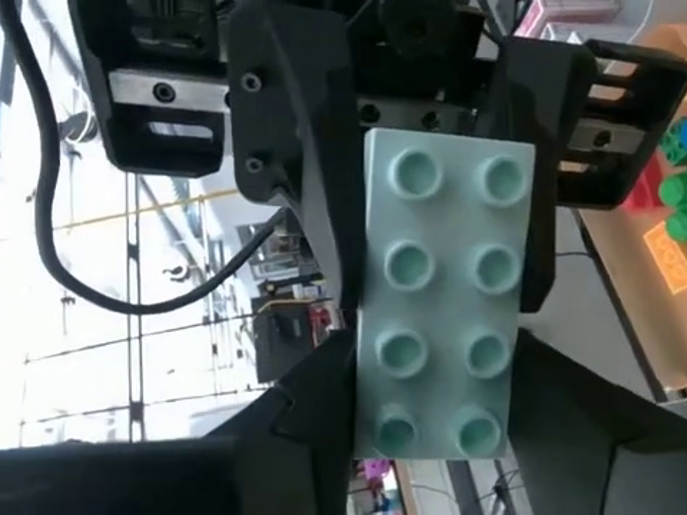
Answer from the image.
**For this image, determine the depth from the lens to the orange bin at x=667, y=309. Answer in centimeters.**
The orange bin at x=667, y=309 sits about 44.7cm away.

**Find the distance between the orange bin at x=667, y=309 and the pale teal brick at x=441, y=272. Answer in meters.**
~0.450m

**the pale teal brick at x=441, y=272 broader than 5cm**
Nope

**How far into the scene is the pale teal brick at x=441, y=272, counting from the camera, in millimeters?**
It's roughly 85mm from the lens.

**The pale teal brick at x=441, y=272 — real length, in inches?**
Probably 2.4in.

